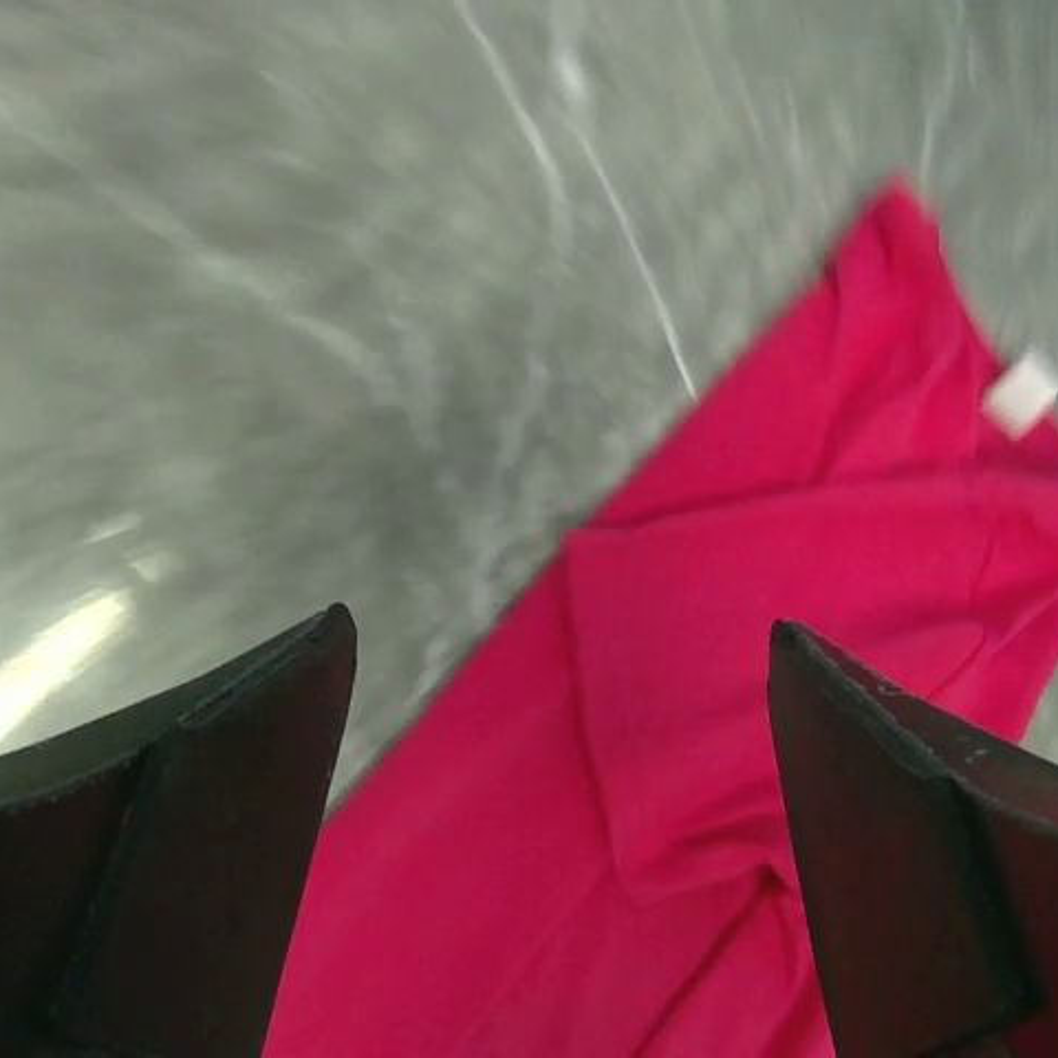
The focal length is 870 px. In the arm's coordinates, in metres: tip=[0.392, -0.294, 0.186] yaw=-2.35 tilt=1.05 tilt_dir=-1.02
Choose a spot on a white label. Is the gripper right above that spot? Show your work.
White label: at (1023, 395)
Where the gripper would land: (394, 637)
Offset right in the picture ≈ 0.284 m
Offset up in the picture ≈ 0.116 m
Picture right, in the arm's axes = (cos(yaw), sin(yaw)) = (cos(-2.35), sin(-2.35)) = (-0.703, -0.711)
Picture up, in the arm's axes = (-sin(yaw), cos(yaw)) = (0.711, -0.703)
Move = offset right × picture right + offset up × picture up = 0.284 × (-0.703, -0.711) + 0.116 × (0.711, -0.703) = (-0.117, -0.283) m
Goal = tip + move = (0.392, -0.294) + (-0.117, -0.283) = (0.275, -0.577) m
Distance to move = √((-0.117)² + (-0.283)²) = 0.306 m
Lined up (within 0.02 m)? 0.306 ≥ 0.02, so no
